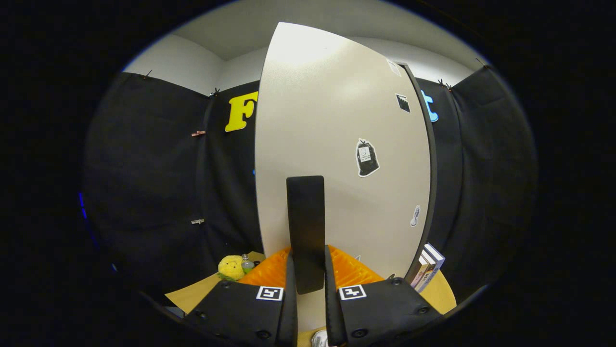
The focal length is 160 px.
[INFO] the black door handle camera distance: 11.4 centimetres
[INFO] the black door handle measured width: 2.7 centimetres
